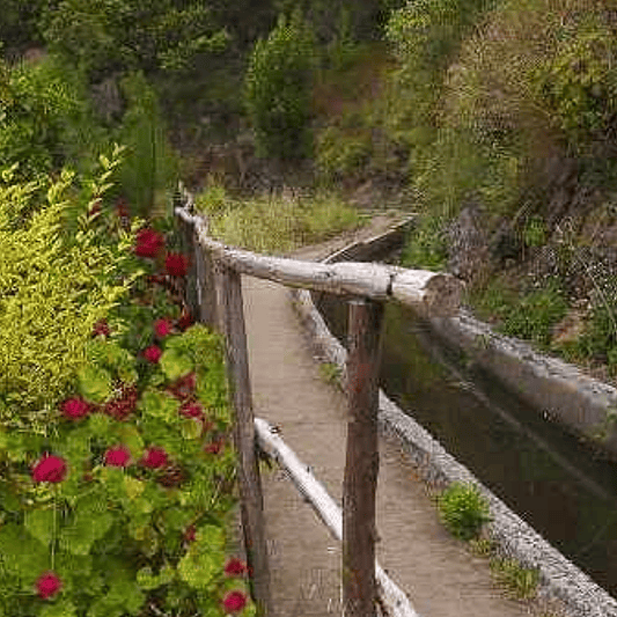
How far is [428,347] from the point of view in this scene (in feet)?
46.3

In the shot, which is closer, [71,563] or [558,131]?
[71,563]

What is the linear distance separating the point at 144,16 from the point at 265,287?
25.6 m

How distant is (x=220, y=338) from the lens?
15.3ft

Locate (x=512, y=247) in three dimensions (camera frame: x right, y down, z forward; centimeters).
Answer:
(274, -82, 1406)

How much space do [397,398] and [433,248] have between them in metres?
6.58

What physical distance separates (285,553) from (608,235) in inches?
279

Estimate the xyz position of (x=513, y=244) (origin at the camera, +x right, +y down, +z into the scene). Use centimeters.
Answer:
(275, -86, 1404)

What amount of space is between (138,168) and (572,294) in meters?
6.02

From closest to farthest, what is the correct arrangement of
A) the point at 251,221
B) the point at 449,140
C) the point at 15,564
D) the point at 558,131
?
1. the point at 15,564
2. the point at 558,131
3. the point at 449,140
4. the point at 251,221

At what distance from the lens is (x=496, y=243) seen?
14.4 meters

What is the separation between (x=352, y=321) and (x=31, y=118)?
14.1 feet

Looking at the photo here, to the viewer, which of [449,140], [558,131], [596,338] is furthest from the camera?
[449,140]

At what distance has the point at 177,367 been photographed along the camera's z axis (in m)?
4.16

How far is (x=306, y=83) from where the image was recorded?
33548 millimetres

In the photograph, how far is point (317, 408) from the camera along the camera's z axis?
949 centimetres

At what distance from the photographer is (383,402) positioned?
9092 millimetres

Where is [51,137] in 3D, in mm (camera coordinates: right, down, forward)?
(-1773, -1182, 7279)

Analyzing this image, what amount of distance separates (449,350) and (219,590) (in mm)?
10239

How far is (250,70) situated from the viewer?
3330 centimetres

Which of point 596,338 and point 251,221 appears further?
point 251,221

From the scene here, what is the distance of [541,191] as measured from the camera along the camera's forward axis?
13.8 m

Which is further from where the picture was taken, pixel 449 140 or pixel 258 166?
pixel 258 166
